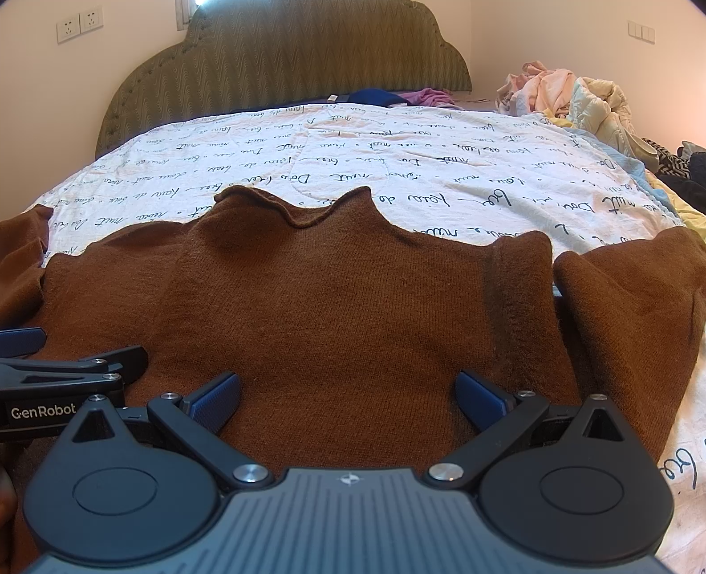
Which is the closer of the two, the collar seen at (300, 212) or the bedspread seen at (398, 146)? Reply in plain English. Looking at the collar seen at (300, 212) and the bedspread seen at (398, 146), the camera sits closer to the collar.
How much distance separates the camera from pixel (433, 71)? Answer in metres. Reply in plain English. The camera depth at pixel (433, 71) is 1.613 meters.
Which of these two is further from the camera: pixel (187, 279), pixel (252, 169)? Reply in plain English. Comparing how far pixel (187, 279) and pixel (252, 169) are from the camera, the farther is pixel (252, 169).
